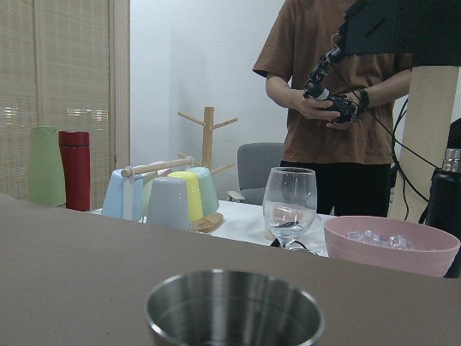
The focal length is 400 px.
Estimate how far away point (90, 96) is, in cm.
180.4
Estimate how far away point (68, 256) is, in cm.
46.2
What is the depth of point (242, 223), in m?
1.032
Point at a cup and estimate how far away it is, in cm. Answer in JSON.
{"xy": [235, 334], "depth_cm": 13.0}
